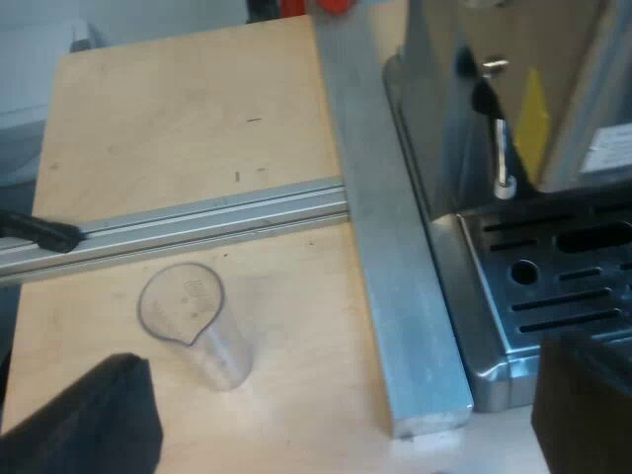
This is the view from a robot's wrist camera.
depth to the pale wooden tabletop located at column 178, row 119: 613 millimetres.
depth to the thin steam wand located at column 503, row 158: 392 millimetres.
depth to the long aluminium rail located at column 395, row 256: 439 millimetres.
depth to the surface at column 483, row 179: 420 millimetres.
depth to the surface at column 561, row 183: 235 millimetres.
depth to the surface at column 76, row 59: 678 millimetres.
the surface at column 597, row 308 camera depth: 390 millimetres.
